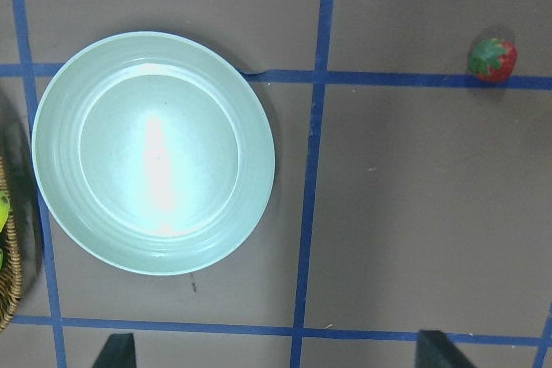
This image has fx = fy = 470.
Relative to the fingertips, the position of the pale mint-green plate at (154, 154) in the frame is higher.
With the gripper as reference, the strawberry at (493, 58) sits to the right.
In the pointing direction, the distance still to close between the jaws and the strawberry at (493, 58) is 20.9 cm.
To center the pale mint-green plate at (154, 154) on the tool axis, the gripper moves 9.0 cm to the left and 5.0 cm up.
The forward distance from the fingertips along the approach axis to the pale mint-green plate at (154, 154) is 24.6 cm.
